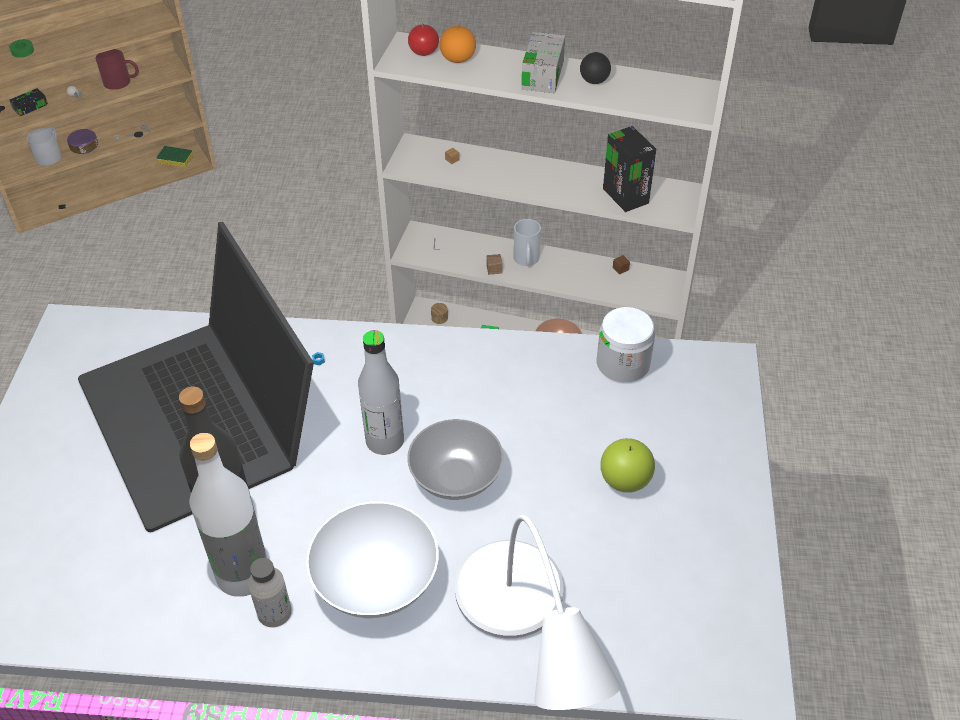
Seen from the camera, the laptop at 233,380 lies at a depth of 1.82 metres.
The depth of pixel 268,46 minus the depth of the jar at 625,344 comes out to 2.34 metres.
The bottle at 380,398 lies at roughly 1.63 metres from the camera.
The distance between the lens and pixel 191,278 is 3.29 metres.
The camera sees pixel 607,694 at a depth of 1.20 metres.
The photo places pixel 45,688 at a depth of 2.44 metres.
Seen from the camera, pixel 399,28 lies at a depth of 4.17 metres.
